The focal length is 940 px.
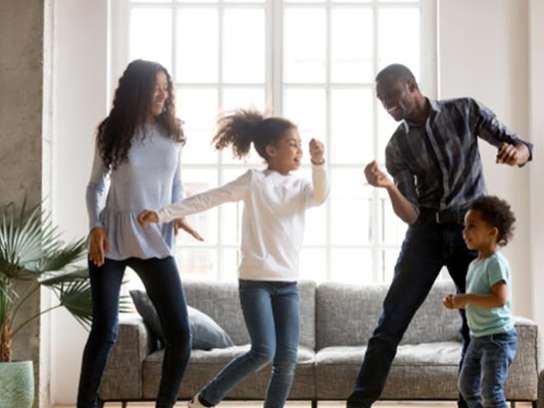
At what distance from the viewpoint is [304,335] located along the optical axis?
483 cm

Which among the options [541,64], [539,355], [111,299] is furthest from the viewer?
[541,64]

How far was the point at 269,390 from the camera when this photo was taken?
3.43 meters

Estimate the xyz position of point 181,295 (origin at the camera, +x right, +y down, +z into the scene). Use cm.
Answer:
(-32, 32, 330)

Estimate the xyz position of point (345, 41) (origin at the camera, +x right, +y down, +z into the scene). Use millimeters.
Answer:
(426, -943, 5460)

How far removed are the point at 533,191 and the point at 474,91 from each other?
0.65 m

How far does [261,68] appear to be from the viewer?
549 centimetres

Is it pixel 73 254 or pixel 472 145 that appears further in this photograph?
pixel 73 254

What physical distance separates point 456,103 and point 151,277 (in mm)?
1258

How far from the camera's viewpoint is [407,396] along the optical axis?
426cm

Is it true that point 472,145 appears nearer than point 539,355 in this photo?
Yes

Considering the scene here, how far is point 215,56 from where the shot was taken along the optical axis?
18.0 feet

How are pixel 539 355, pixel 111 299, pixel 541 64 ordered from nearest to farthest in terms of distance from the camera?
pixel 111 299, pixel 539 355, pixel 541 64

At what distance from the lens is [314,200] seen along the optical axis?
3490 millimetres

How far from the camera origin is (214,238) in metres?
5.47

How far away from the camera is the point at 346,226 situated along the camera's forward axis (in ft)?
17.9

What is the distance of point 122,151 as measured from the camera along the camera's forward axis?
133 inches

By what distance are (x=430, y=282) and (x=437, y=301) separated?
1.47 m

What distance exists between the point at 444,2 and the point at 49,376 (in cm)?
302

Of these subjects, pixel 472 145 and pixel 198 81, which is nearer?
pixel 472 145

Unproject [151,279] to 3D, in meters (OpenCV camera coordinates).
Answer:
(-0.42, 0.27, 3.31)

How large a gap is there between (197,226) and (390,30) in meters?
1.60

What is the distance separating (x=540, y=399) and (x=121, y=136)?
168 centimetres
